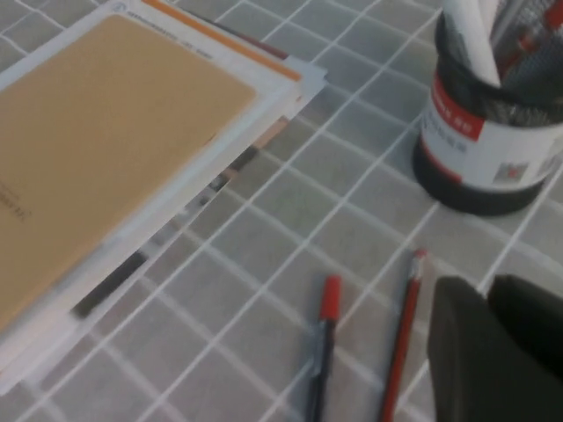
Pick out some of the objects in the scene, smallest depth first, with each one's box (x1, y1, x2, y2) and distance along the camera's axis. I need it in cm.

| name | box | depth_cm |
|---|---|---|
| red pencil | [379, 250, 427, 422] | 28.4 |
| black pen with red cap | [305, 275, 341, 422] | 29.4 |
| brown notebook | [0, 17, 255, 329] | 36.0 |

